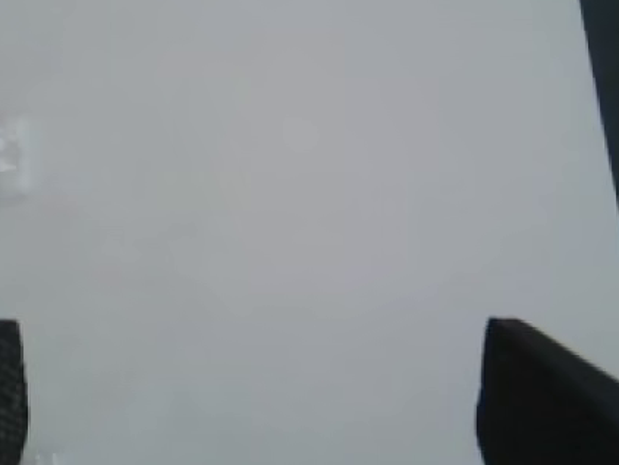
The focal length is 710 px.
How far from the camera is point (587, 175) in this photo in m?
0.357

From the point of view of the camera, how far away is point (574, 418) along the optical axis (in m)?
0.095

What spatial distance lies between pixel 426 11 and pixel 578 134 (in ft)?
0.311

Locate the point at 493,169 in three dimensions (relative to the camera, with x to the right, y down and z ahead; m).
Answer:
(0.087, -0.030, 0.349)

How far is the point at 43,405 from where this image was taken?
30.2cm

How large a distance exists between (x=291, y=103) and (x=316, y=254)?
71 mm

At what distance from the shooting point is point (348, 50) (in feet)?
1.117

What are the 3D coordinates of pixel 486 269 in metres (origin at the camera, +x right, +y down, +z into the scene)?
(0.082, 0.017, 0.344)

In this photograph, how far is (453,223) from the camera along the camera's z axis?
34.3 cm

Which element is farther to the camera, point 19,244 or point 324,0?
point 324,0

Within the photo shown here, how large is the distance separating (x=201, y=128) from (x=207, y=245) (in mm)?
54

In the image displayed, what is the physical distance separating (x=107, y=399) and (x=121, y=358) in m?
0.018

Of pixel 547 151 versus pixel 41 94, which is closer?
pixel 41 94

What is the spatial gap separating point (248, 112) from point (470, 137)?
10.6 cm

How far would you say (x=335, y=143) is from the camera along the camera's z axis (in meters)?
0.335

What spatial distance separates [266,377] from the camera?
0.321 metres

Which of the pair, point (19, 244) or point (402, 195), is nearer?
point (19, 244)

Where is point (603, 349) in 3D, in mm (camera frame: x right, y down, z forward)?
(137, 55, 351)

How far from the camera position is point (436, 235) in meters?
0.341

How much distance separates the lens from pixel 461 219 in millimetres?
344

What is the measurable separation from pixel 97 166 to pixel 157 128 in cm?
3.2
